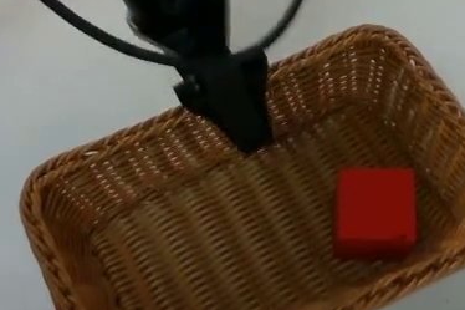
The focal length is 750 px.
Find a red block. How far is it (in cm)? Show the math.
Location: (374, 218)
Opposite edges: (374, 168), (374, 259)
Apparent size = 259 - 168 = 91 px
Physical size ≈ 6.2 cm
Depth = focal length · physical size / apparent size = 750 · 6.2 / 91 = 51.1 cm
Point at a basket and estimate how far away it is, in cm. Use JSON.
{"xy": [184, 249], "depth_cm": 53.9}
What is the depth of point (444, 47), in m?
0.64
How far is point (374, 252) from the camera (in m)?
0.51
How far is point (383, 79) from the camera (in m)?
0.58
